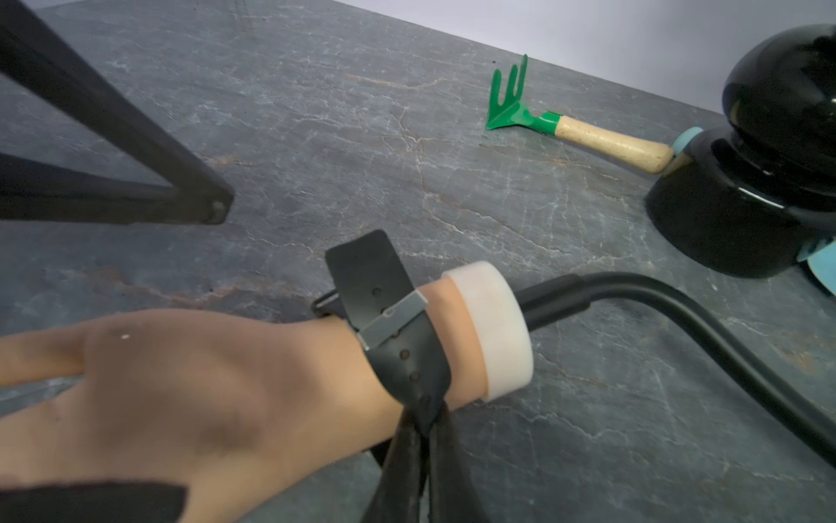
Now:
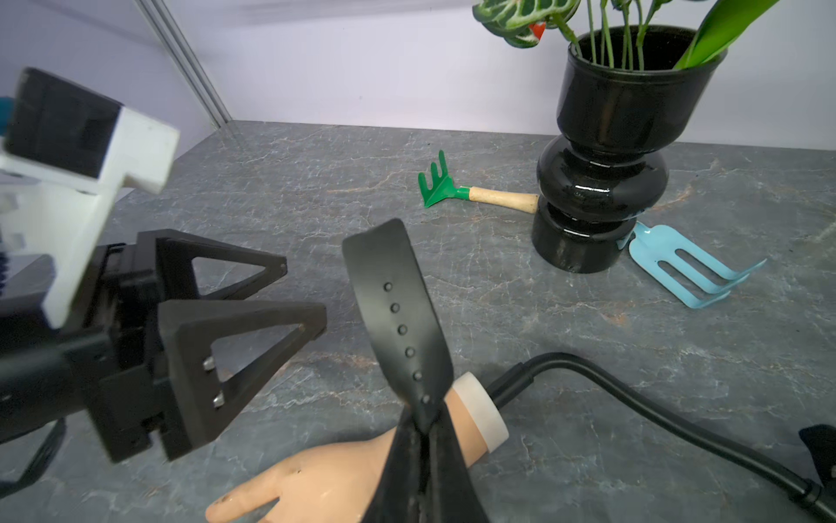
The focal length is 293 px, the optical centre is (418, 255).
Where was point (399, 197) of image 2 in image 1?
[448, 107]
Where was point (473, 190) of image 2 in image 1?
[565, 120]
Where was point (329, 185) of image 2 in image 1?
[352, 68]
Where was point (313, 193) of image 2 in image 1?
[326, 72]
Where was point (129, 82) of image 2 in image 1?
out of view
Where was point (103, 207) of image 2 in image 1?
moved
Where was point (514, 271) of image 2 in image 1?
[622, 245]
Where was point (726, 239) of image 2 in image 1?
out of view
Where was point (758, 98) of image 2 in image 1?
out of view
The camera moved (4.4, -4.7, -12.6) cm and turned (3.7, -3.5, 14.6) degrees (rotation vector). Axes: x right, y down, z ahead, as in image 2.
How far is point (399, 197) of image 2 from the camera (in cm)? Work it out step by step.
Same point in image 1: (448, 107)
Lens distortion: small, but non-square pixels can throw off triangulation
Depth by eye ≈ 43.4 cm
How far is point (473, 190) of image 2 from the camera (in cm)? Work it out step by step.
Same point in image 1: (565, 120)
Lens distortion: small, but non-square pixels can throw off triangulation
Depth by eye ≈ 39.1 cm
